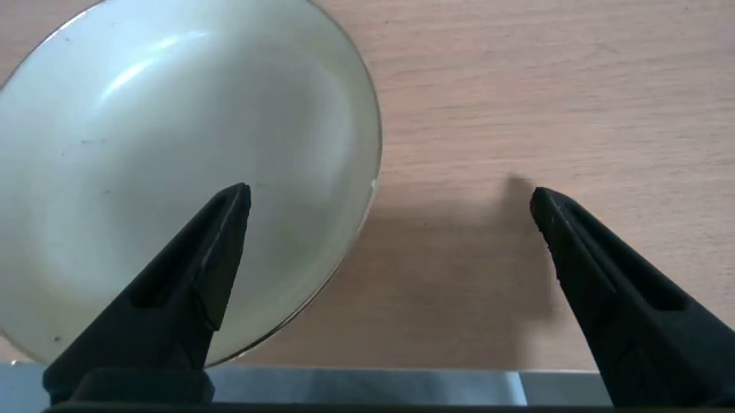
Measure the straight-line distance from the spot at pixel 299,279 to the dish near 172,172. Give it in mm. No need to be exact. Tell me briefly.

Close to 79 millimeters.

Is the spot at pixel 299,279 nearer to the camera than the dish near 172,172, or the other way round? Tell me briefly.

The spot at pixel 299,279 is nearer.

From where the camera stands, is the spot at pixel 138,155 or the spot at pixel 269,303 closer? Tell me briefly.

The spot at pixel 269,303, by the look of it.

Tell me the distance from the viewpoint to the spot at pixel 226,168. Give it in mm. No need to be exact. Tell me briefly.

Looks like 168 millimeters.

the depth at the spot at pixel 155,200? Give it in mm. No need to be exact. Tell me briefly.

Looks like 169 millimeters.

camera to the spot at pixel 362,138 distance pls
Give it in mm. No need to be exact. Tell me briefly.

The camera is 151 millimeters from the spot at pixel 362,138.

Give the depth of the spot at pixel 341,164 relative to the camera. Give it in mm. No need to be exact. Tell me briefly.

I'd estimate 158 millimeters.

